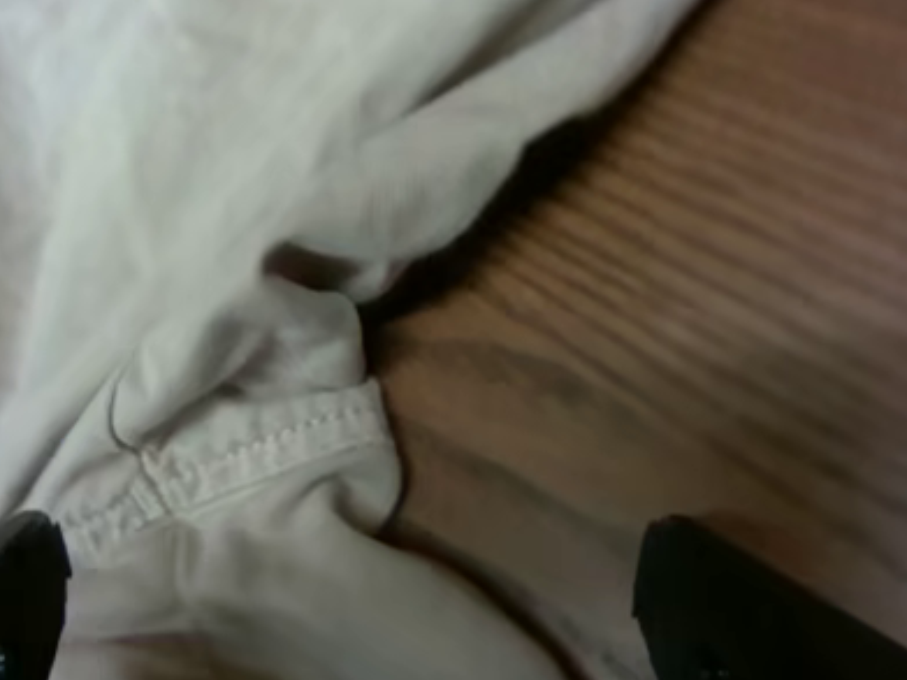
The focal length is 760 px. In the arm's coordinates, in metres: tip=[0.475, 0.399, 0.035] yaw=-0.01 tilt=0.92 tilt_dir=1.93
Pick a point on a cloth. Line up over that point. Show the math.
Cloth: at (70, 119)
Spot straight below the gripper: (442, 566)
Offset right in the image ~ -0.105 m
Offset up in the image ~ 0.119 m
Image right, in the arm's axes = (cos(yaw), sin(yaw)) = (cos(-0.01), sin(-0.01)) = (1.000, -0.010)
Image up, in the arm's axes = (-sin(yaw), cos(yaw)) = (0.010, 1.000)
Move = offset right * image right + offset up * image up = -0.105 * (1.000, -0.010) + 0.119 * (0.010, 1.000) = (-0.104, 0.120) m
New position = tip + move = (0.475, 0.399) + (-0.104, 0.120) = (0.371, 0.519) m
Length of the move = sqrt((-0.104)**2 + 0.120**2) = 0.159 m
Lined up to begin with (within 0.02 m)? 0.159 >= 0.02, so no
